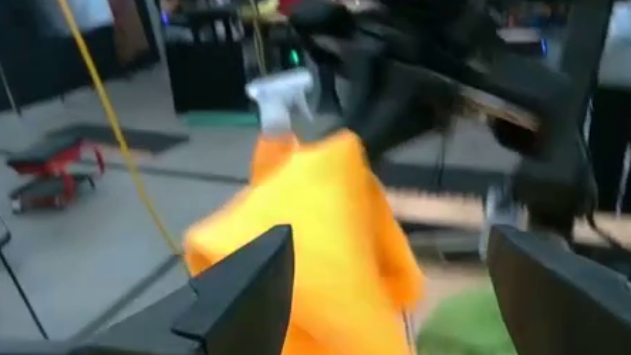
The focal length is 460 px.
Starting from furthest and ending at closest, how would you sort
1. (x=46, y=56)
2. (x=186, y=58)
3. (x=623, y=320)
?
1. (x=46, y=56)
2. (x=186, y=58)
3. (x=623, y=320)

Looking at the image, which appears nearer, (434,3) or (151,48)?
(434,3)

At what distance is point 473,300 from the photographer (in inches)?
15.11

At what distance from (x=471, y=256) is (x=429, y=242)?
59 mm

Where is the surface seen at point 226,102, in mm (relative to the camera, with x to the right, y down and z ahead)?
(-834, -711, 4456)

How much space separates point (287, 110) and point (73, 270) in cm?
221.0

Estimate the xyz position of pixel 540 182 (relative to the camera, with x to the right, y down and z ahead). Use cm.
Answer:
(26.8, 0.6, 52.6)

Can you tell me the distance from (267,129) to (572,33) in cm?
34.5

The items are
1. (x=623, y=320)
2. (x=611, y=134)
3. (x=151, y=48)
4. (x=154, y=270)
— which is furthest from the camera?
(x=151, y=48)

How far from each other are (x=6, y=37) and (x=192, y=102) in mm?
2208

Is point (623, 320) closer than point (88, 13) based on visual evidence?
Yes

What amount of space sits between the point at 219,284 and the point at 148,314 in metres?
0.01

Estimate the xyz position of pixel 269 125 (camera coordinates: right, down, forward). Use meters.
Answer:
(-0.052, -0.060, 0.534)

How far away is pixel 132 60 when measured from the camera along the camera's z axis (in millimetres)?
6407

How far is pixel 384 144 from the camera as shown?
0.27 m

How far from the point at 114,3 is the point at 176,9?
90.61 inches

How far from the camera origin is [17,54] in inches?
201.74

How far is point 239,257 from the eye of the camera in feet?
0.28

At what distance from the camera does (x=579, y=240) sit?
572 mm

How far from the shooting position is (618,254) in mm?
531

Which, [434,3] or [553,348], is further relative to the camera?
[434,3]

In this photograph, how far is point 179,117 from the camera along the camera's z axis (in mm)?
4667

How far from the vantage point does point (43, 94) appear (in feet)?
17.84
